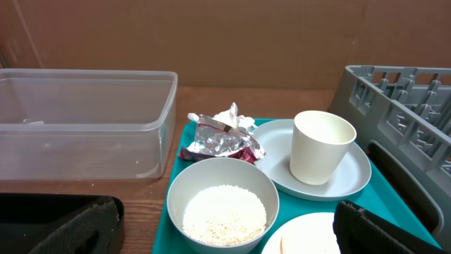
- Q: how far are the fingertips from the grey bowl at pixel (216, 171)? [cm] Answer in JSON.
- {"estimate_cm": 20.9}
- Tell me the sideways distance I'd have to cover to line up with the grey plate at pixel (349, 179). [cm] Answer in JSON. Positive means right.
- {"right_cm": 18.2}
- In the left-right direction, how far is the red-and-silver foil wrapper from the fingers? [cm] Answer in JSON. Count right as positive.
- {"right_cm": -0.7}
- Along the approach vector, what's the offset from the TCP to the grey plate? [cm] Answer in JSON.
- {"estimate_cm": 19.7}
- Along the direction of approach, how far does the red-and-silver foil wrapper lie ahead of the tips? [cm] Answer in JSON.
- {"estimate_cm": 22.8}
